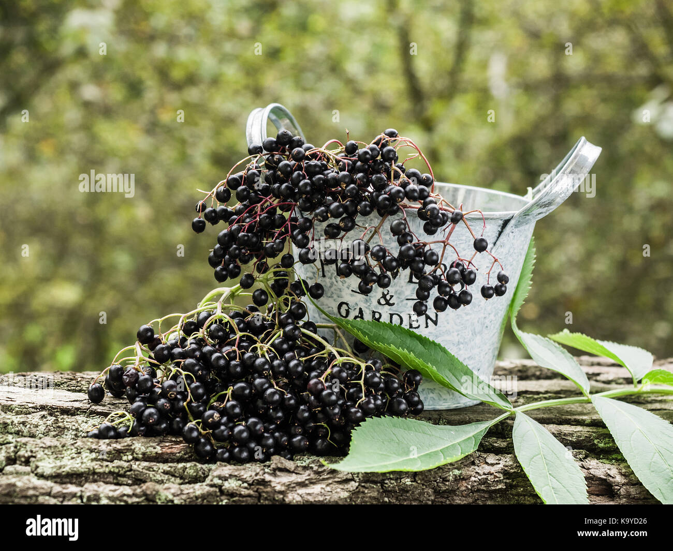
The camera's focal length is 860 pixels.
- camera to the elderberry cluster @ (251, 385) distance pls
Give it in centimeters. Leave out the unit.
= 35.2
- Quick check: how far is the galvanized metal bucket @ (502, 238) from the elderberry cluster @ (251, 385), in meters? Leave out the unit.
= 0.126
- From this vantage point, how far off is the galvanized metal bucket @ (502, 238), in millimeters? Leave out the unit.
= 377
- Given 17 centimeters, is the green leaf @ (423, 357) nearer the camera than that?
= no
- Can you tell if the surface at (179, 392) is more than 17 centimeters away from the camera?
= yes
